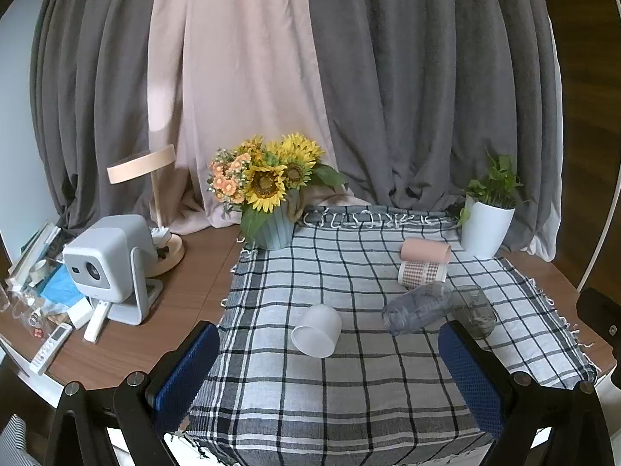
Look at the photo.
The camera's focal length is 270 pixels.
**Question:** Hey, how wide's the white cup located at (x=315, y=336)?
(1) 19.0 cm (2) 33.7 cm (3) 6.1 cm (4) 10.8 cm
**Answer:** 3

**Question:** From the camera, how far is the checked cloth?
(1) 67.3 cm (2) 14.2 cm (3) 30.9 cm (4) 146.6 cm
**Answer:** 3

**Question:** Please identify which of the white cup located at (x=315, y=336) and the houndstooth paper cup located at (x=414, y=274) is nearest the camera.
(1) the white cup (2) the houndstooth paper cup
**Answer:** 1

